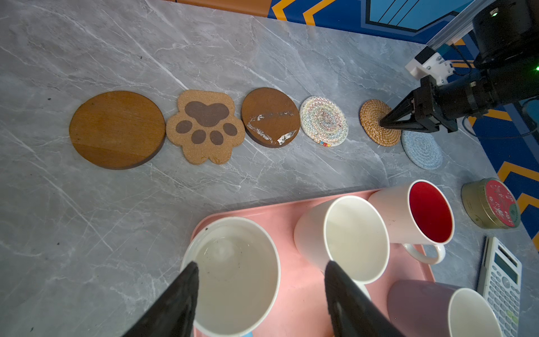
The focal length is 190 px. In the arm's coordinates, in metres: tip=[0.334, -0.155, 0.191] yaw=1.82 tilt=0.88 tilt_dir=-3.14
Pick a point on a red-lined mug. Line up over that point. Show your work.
Red-lined mug: pixel (410, 218)
Spot straight below the gripper: (223, 257)
Offset right in the picture: about 0.237 m
Offset up in the picture: about 0.044 m
Picture right, in the arm's axes = (cos(yaw), sin(yaw)) = (cos(1.82), sin(1.82)) = (-0.247, 0.969)
Picture up, in the arm's axes = (-sin(yaw), cos(yaw)) = (-0.969, -0.247)
Move = offset right * picture right + offset up * picture up = 0.237 * (-0.247, 0.969) + 0.044 * (-0.969, -0.247) = (-0.101, 0.219) m
Goal = tip + move = (0.334, -0.155) + (-0.101, 0.219) = (0.233, 0.064) m
Distance to move = sqrt((-0.101)^2 + 0.219^2) = 0.241 m
Lined up already (within 0.02 m)? 0.241 >= 0.02, so no
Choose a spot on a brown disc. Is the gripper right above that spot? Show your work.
Brown disc: pixel (116, 127)
Spot straight below the gripper: (223, 257)
Offset right in the picture: about -0.156 m
Offset up in the picture: about 0.155 m
Picture right, in the arm's axes = (cos(yaw), sin(yaw)) = (cos(1.82), sin(1.82)) = (-0.247, 0.969)
Picture up, in the arm's axes = (-sin(yaw), cos(yaw)) = (-0.969, -0.247)
Move = offset right * picture right + offset up * picture up = -0.156 * (-0.247, 0.969) + 0.155 * (-0.969, -0.247) = (-0.112, -0.189) m
Goal = tip + move = (0.334, -0.155) + (-0.112, -0.189) = (0.222, -0.344) m
Distance to move = sqrt((-0.112)^2 + (-0.189)^2) = 0.220 m
Lined up (within 0.02 m)? 0.220 >= 0.02, so no
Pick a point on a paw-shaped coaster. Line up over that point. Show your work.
Paw-shaped coaster: pixel (205, 129)
Spot straight below the gripper: (223, 257)
Offset right in the picture: about -0.041 m
Offset up in the picture: about 0.172 m
Picture right, in the arm's axes = (cos(yaw), sin(yaw)) = (cos(1.82), sin(1.82)) = (-0.247, 0.969)
Picture up, in the arm's axes = (-sin(yaw), cos(yaw)) = (-0.969, -0.247)
Move = offset right * picture right + offset up * picture up = -0.041 * (-0.247, 0.969) + 0.172 * (-0.969, -0.247) = (-0.157, -0.082) m
Goal = tip + move = (0.334, -0.155) + (-0.157, -0.082) = (0.177, -0.237) m
Distance to move = sqrt((-0.157)^2 + (-0.082)^2) = 0.177 m
Lined up already (within 0.02 m)? 0.177 >= 0.02, so no
